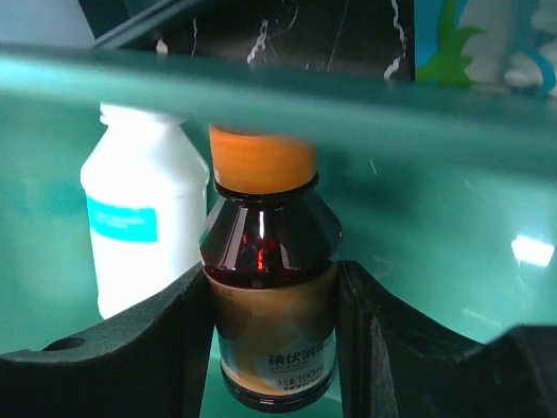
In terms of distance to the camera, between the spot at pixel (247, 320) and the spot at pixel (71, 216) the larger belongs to the spot at pixel (71, 216).
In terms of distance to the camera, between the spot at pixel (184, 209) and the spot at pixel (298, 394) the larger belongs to the spot at pixel (184, 209).
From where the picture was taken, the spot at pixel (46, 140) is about 14.3 cm away.
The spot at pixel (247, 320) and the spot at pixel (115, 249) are 6.4 cm apart.
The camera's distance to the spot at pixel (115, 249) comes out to 15.4 cm.
